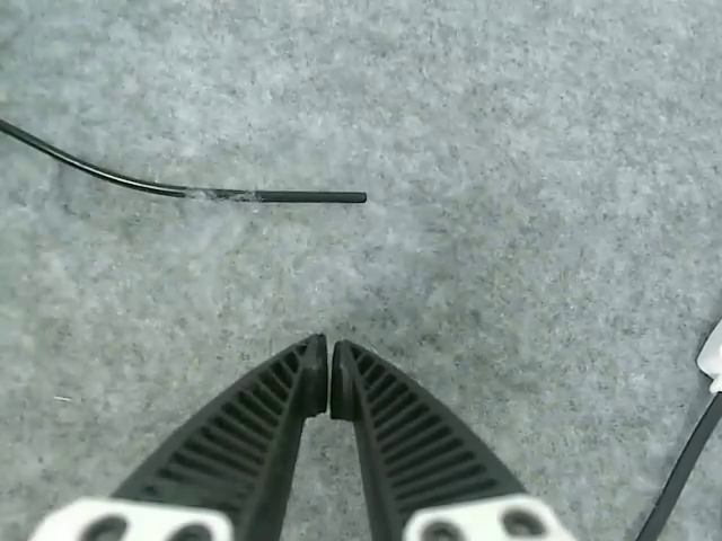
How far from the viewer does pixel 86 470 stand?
5.99 inches

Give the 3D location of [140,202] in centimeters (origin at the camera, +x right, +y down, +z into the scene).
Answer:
(-7.4, -2.2, 17.6)

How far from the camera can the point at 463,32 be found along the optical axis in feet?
0.74

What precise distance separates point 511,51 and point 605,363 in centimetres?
13.9

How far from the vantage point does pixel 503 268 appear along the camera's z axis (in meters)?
0.20

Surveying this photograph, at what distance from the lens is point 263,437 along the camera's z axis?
0.318 feet

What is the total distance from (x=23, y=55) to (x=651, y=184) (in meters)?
0.25

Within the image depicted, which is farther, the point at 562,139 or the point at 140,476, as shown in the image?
the point at 562,139

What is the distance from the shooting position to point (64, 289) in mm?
164

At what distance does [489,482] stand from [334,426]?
94 millimetres

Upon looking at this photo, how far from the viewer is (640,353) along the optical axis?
203 millimetres

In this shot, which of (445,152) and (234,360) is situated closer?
(234,360)

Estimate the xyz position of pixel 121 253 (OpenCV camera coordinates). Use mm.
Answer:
(-78, -4, 171)

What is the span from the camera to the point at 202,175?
0.603 ft

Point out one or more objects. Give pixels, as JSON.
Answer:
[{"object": "black cord", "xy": [226, 194]}]

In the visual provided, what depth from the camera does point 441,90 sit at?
21.5cm

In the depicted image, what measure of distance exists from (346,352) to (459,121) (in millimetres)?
128
